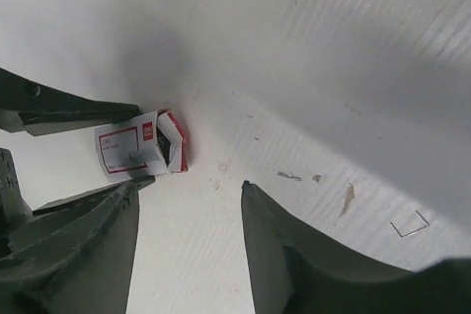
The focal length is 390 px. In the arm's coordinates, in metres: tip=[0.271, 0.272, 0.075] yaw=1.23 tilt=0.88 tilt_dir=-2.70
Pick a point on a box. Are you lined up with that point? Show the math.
Box: at (138, 146)
Spot straight below the gripper: (268, 152)
Error right in the picture ≈ -0.076 m
Error up in the picture ≈ -0.008 m
Picture right, in the arm's axes = (cos(yaw), sin(yaw)) = (cos(1.23), sin(1.23)) = (0.334, 0.942)
Picture up, in the arm's axes = (-sin(yaw), cos(yaw)) = (-0.942, 0.334)
Move = error right × picture right + error up × picture up = -0.076 × (0.334, 0.942) + (-0.008) × (-0.942, 0.334) = (-0.018, -0.074) m
Goal = tip + move = (0.271, 0.272) + (-0.018, -0.074) = (0.253, 0.198) m
Distance to move = √((-0.018)² + (-0.074)²) = 0.076 m
Lined up (within 0.02 m)? 0.076 ≥ 0.02, so no
